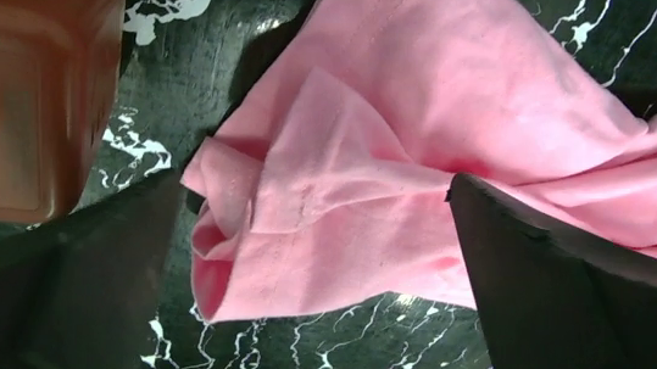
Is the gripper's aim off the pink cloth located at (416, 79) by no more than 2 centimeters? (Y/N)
N

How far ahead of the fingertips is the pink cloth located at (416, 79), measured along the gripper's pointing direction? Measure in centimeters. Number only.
3.3

